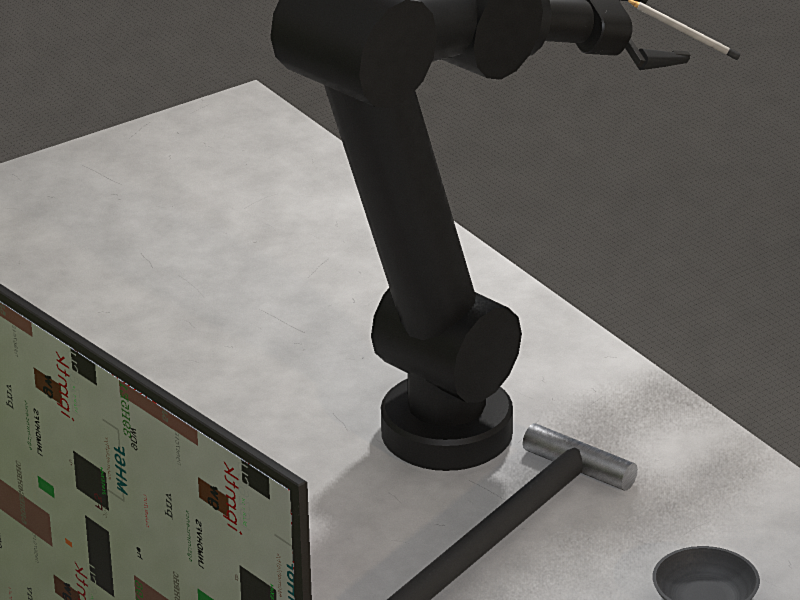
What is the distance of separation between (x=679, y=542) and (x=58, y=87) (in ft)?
9.666

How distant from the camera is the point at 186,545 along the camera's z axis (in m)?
2.166

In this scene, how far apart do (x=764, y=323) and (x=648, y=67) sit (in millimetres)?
1979

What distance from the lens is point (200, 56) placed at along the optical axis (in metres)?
5.501

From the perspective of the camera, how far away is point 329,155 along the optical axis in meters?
3.259

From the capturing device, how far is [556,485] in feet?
8.865

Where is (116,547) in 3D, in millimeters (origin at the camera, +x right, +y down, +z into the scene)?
(-214, 187, 2248)

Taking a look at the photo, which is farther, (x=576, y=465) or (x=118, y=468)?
(x=576, y=465)

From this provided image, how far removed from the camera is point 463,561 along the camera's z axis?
8.548 feet

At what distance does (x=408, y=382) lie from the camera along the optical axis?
2767 mm

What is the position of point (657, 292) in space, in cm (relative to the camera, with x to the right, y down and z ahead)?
(41.4, -1.2, 478.5)

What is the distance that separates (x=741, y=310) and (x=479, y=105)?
80.1 centimetres

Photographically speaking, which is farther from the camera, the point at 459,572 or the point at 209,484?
the point at 459,572

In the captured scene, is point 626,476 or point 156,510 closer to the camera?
point 156,510

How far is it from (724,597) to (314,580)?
358 millimetres

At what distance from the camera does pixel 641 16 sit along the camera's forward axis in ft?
18.417

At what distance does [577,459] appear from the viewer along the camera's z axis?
272.7 centimetres
